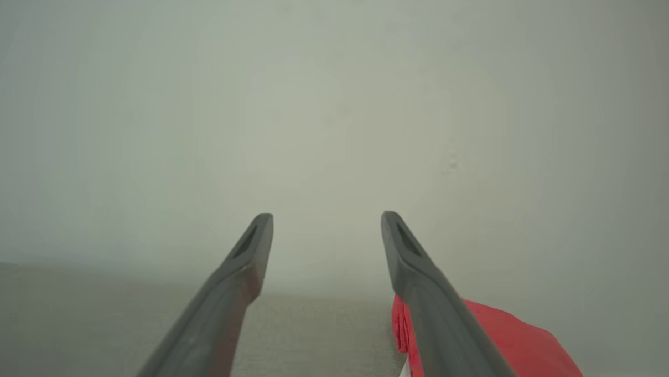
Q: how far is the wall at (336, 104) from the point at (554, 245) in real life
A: 0.506m
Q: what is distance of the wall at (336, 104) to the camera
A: 0.498m
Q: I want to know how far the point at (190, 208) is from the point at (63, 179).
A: 0.284m
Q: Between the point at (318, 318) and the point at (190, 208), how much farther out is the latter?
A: 0.198m
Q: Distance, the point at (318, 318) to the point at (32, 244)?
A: 0.722m
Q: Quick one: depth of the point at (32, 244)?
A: 0.595m
